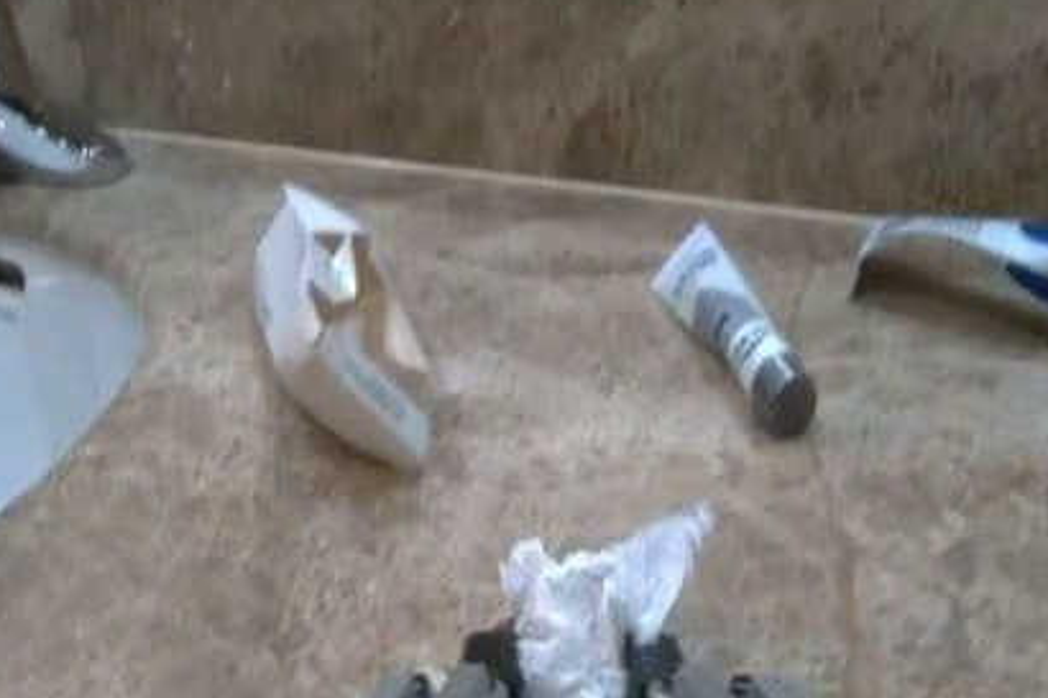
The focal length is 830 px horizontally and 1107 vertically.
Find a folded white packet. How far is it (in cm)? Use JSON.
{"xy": [336, 320], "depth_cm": 29.1}
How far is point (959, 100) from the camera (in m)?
0.42
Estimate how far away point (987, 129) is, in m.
0.41
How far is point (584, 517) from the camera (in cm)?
28.0
